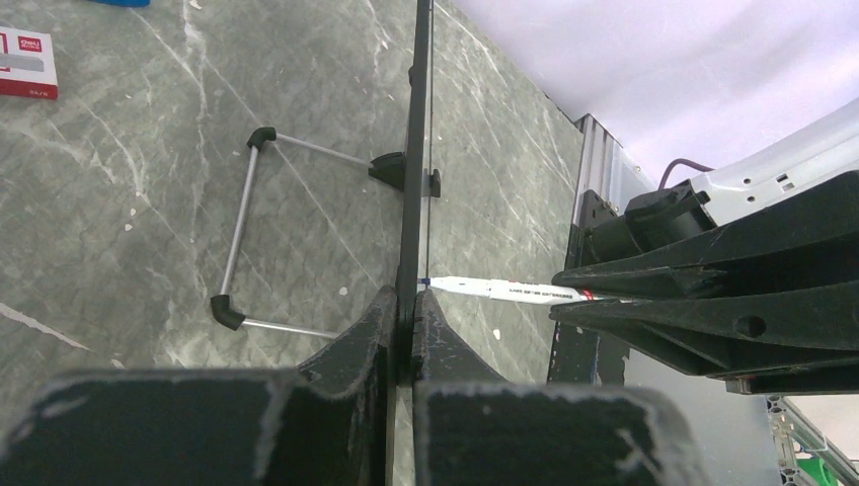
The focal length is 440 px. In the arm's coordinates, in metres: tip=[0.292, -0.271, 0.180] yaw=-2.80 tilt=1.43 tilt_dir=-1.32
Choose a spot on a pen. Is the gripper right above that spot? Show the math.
Pen: at (496, 289)
Where the gripper would land: (261, 384)
Offset right in the picture ≈ 0.062 m
Offset up in the picture ≈ 0.027 m
Picture right, in the arm's axes = (cos(yaw), sin(yaw)) = (cos(-2.80), sin(-2.80)) = (-0.942, -0.335)
Picture up, in the arm's axes = (-sin(yaw), cos(yaw)) = (0.335, -0.942)
Move = offset right × picture right + offset up × picture up = 0.062 × (-0.942, -0.335) + 0.027 × (0.335, -0.942) = (-0.049, -0.046) m
New position = tip + move = (0.292, -0.271) + (-0.049, -0.046) = (0.243, -0.317) m
Distance to move = √((-0.049)² + (-0.046)²) = 0.067 m
Lined up (within 0.02 m)? 0.067 ≥ 0.02, so no
